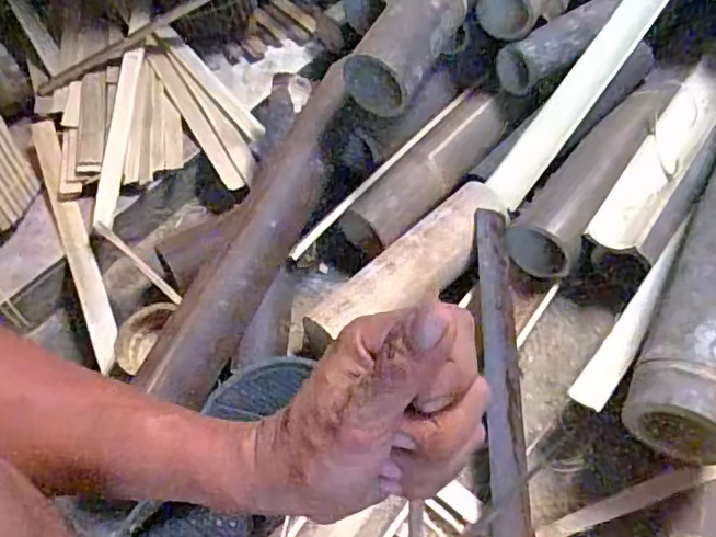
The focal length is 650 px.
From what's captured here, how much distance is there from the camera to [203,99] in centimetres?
77.0

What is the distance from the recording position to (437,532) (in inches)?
22.07

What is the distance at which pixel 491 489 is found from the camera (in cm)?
57.4

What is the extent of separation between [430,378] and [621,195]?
49.9 cm

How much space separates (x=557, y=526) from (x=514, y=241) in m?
0.273

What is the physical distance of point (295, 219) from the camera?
0.655 metres

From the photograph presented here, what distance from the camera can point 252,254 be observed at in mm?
611

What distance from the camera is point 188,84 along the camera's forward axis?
768 mm

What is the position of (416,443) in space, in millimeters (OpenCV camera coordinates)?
(26, 77, 285)

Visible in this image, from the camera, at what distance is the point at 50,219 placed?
67.8 centimetres

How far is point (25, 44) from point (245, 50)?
0.872 ft

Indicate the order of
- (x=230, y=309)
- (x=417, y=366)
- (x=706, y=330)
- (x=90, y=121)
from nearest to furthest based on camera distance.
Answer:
(x=417, y=366) → (x=706, y=330) → (x=230, y=309) → (x=90, y=121)

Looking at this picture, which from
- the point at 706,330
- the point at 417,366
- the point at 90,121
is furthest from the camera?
the point at 90,121

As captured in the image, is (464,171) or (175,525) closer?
(175,525)

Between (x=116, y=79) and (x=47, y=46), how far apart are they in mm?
110

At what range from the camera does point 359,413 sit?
26.6 cm

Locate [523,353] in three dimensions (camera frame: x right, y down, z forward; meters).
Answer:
(0.168, 0.086, 0.655)

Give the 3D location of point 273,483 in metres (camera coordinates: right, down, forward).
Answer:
(-0.038, 0.096, 0.287)

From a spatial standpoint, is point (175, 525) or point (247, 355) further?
point (247, 355)

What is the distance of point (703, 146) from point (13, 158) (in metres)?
0.733

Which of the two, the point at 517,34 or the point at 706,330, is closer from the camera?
the point at 706,330

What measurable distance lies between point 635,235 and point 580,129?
149 mm

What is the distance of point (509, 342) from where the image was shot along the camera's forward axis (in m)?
0.609
